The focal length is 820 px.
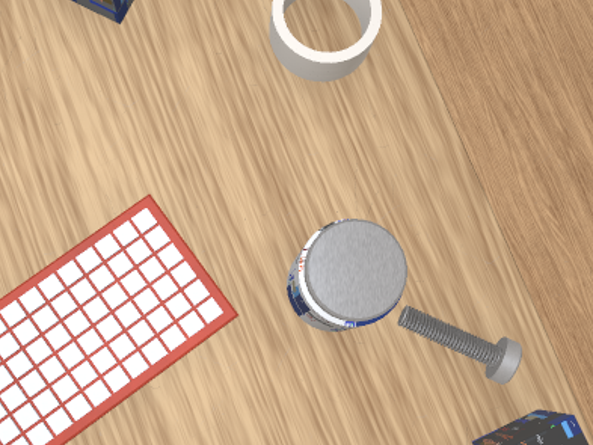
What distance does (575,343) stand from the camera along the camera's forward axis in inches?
53.48

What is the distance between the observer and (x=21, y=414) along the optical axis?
2.147 feet

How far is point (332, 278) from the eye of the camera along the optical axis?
57.4cm

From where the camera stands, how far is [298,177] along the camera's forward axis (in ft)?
2.379

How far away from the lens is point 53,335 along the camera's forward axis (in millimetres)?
667

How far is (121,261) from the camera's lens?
682 millimetres

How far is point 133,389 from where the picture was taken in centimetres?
66.9

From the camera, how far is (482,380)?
0.710 meters
